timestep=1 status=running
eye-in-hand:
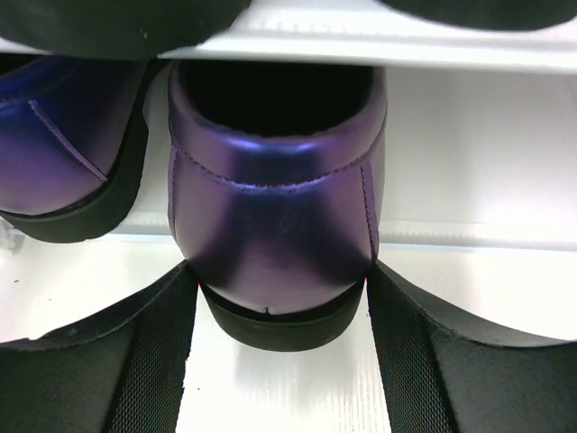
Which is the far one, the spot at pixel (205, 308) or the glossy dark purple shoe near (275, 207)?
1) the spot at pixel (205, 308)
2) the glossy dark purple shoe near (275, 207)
1)
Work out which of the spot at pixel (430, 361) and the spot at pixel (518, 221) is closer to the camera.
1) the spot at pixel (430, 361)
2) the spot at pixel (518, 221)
1)
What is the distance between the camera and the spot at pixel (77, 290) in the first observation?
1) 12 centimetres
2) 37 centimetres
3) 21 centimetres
3)
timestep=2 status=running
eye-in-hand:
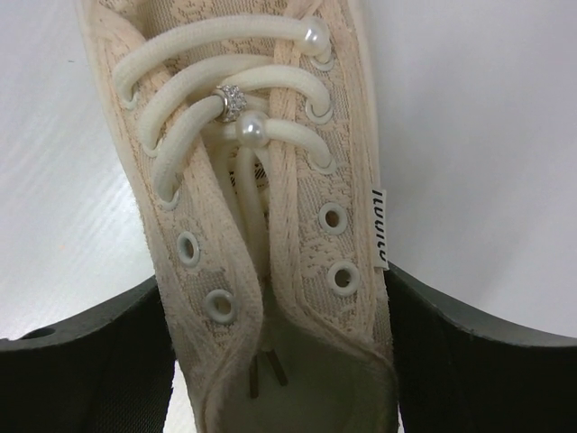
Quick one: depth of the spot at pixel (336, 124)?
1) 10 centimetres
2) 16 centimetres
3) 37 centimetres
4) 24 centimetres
1)
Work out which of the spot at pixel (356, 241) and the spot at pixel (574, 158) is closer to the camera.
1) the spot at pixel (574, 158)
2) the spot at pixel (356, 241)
2)
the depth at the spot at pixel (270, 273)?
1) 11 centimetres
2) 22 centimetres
1)
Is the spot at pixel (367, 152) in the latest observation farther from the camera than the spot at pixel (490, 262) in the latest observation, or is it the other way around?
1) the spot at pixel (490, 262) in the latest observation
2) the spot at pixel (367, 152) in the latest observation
1)
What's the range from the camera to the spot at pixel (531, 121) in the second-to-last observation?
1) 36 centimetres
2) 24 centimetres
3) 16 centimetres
2)
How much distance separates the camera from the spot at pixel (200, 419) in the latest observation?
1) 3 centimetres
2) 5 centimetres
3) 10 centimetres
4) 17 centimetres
3)
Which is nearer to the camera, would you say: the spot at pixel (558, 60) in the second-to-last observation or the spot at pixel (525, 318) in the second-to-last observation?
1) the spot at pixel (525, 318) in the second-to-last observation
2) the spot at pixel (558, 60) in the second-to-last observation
2)
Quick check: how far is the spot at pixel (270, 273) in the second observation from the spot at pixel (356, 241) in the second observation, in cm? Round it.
3 centimetres
